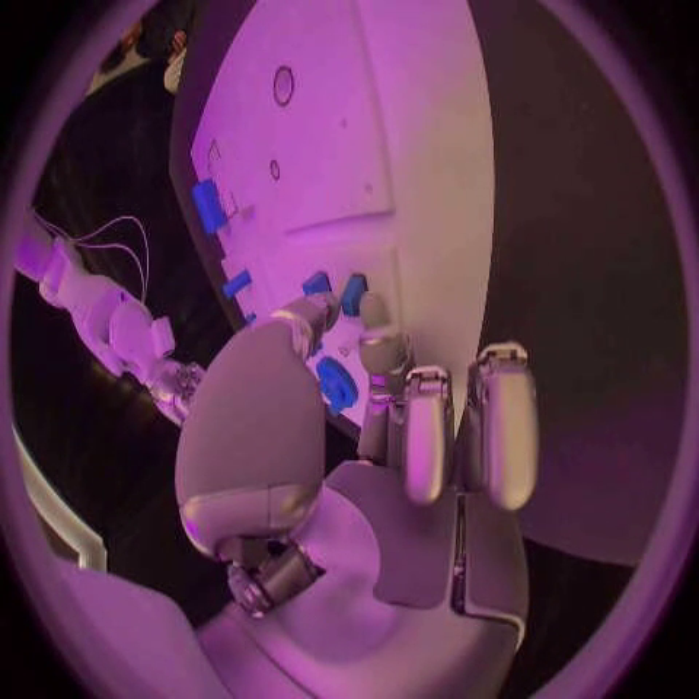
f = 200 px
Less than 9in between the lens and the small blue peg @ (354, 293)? Yep
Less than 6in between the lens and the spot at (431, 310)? Yep
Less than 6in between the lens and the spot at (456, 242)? Yep
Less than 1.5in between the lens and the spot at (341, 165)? Nope
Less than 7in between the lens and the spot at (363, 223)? Yep
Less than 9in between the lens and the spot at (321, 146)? Yep
